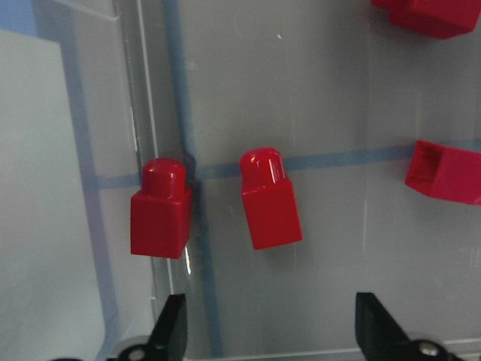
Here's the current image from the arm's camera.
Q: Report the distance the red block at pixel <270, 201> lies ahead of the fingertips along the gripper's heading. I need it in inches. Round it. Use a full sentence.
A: The approach-axis offset between the TCP and the red block at pixel <270, 201> is 2 inches.
